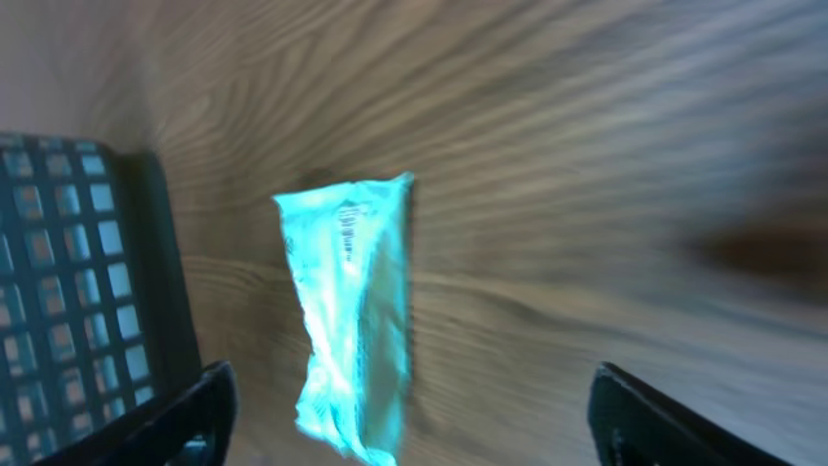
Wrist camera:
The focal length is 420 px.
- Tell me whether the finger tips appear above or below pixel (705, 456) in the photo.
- above
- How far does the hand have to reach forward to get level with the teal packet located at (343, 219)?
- 9.5cm
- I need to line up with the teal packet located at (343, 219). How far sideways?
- 2.9cm left
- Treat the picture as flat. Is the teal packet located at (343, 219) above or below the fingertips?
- above
